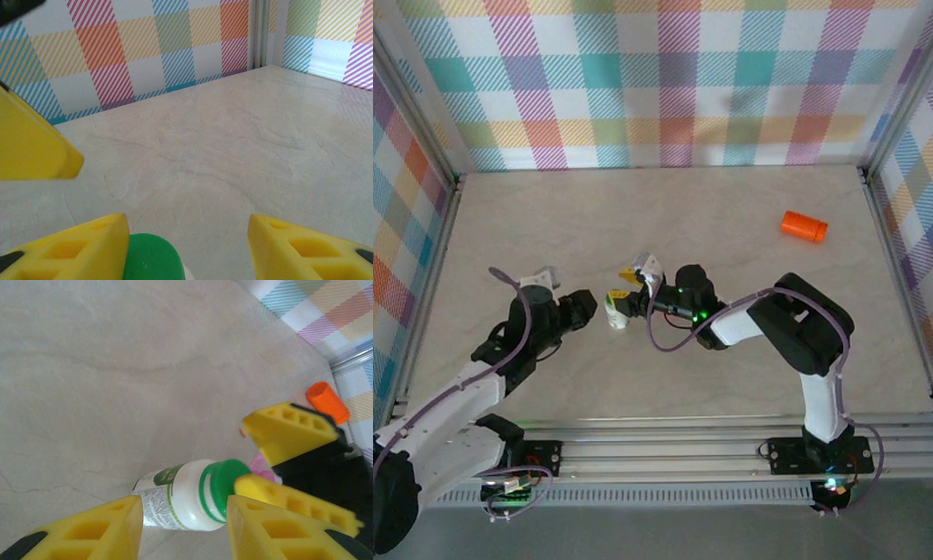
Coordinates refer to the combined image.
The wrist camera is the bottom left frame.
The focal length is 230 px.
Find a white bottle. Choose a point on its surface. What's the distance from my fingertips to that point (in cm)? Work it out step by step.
Where the fingertips would meet: pixel (185, 507), depth ~ 9.3 cm
White bottle: pixel (175, 499), depth ~ 15.5 cm
Ahead = object depth - fingertip depth = 15.5 - 9.3 = 6.2 cm
Right of the fingertips ~ -0.6 cm
Down from the fingertips ~ 1.8 cm
Total distance = sqrt(ahead**2 + right**2 + down**2) = sqrt(6.2**2 + (-0.6)**2 + 1.8**2) = 6.5 cm
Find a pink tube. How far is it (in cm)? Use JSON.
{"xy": [260, 466], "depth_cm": 33.9}
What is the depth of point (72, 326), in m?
0.230
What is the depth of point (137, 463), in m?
0.225
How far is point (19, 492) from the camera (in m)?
0.162
